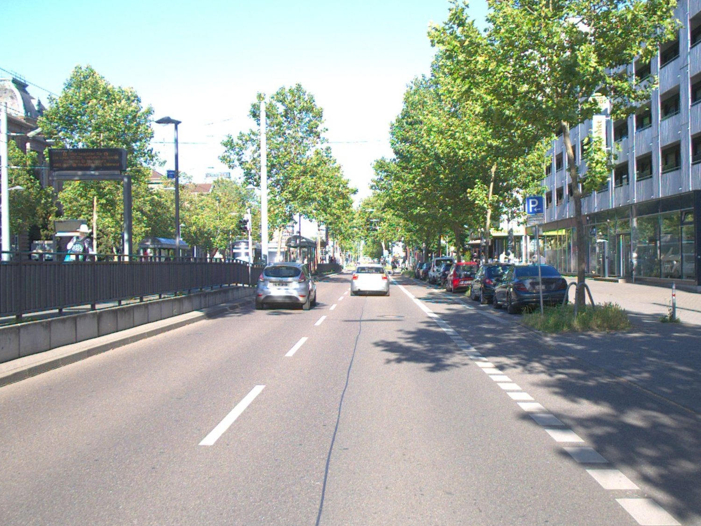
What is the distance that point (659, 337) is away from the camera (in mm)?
14350

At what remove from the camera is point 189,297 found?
20.2m

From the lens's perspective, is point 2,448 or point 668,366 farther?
point 668,366

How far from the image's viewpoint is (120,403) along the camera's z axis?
7.82m

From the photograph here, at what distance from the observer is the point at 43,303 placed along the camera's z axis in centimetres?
1174

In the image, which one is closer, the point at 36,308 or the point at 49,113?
the point at 36,308

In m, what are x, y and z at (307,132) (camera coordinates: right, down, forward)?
(-2.76, -8.05, 49.15)

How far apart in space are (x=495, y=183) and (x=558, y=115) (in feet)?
72.8

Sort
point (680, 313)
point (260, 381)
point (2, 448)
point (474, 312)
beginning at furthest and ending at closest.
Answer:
point (474, 312) > point (680, 313) > point (260, 381) > point (2, 448)

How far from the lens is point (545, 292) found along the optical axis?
2169 cm

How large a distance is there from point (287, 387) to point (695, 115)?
110ft

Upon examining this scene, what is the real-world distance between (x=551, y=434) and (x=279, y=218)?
41534 millimetres

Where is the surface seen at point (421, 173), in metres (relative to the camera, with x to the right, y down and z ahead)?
(3.82, -4.54, 40.10)

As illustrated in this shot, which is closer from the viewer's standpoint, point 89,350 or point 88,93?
point 89,350

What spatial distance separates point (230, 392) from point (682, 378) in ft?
18.8

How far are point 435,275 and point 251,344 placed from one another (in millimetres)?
40143

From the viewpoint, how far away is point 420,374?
10233 mm

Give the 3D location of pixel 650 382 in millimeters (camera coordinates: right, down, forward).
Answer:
(3803, 1445, 9372)

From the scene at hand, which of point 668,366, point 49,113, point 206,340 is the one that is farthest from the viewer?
point 49,113

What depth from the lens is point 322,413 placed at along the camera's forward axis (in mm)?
7495

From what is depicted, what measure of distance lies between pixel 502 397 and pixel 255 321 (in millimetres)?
11032

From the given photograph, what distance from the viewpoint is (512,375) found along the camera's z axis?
9982mm

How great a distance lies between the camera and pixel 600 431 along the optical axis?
21.8 feet
